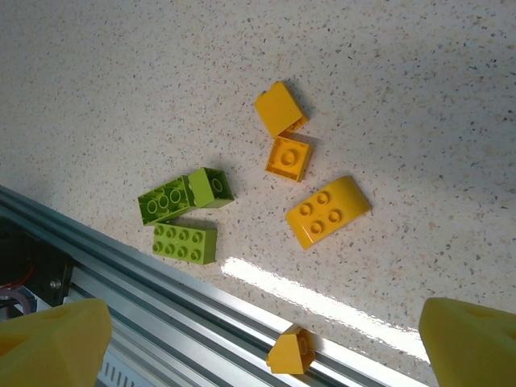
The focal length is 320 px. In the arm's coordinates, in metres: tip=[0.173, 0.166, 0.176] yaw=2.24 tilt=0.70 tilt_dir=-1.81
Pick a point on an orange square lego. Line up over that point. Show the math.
Orange square lego: at (282, 116)
Going straight down, the gripper lands at: (363, 256)
Gap right in the image ≈ -0.057 m
Gap up in the image ≈ 0.113 m
Image right, in the arm's axes = (cos(yaw), sin(yaw)) = (cos(2.24), sin(2.24)) = (-0.620, 0.784)
Image up, in the arm's axes = (-sin(yaw), cos(yaw)) = (-0.784, -0.620)
Move = gap right * image right + gap up * image up = -0.057 * (-0.620, 0.784) + 0.113 * (-0.784, -0.620) = (-0.053, -0.115) m
Goal = tip + move = (0.173, 0.166) + (-0.053, -0.115) = (0.120, 0.051) m
Length of the move = sqrt((-0.053)^2 + (-0.115)^2) = 0.127 m
Lined up already (within 0.02 m)? 0.127 >= 0.02, so no
